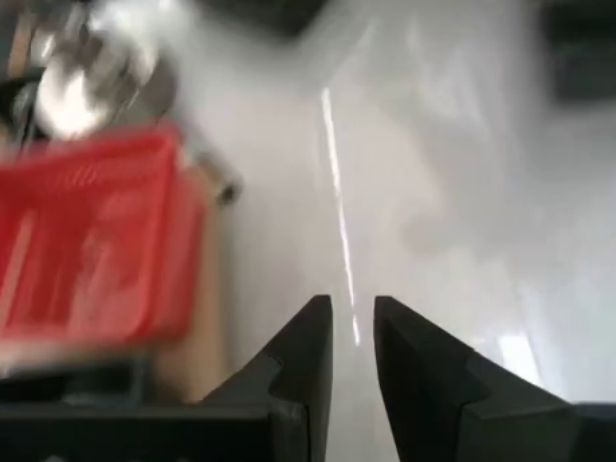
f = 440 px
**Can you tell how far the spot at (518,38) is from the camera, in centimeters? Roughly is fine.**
about 33 centimeters

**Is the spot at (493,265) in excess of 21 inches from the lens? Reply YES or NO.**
NO

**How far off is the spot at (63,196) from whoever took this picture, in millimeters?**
about 297 millimeters

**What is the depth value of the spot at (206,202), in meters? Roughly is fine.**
about 0.28 meters

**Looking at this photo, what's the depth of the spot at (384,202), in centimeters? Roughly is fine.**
about 30 centimeters

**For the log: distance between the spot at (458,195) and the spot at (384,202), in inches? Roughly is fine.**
about 2 inches

